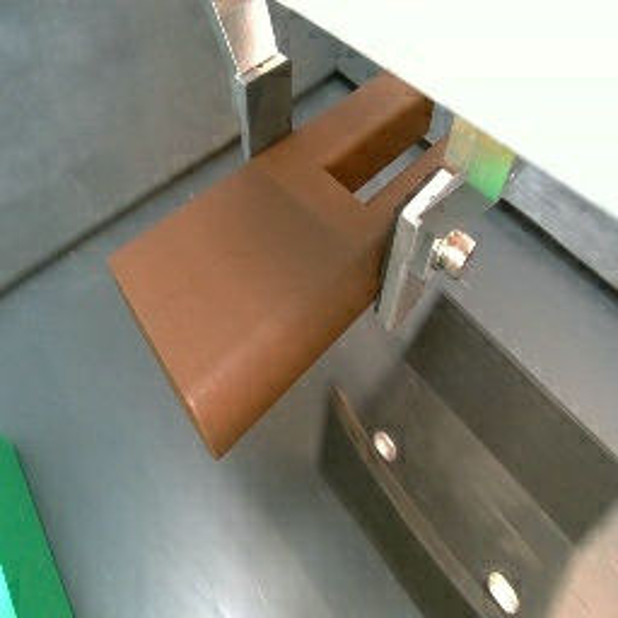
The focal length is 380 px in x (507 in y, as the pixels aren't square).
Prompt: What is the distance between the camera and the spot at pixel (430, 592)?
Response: 6.5 in

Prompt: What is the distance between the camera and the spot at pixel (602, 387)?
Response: 9.6 in

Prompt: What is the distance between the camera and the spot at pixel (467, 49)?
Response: 2.5 in

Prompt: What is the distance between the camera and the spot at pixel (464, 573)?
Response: 5.7 in

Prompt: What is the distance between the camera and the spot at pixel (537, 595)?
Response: 7.3 in

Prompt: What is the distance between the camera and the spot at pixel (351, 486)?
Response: 7.3 in

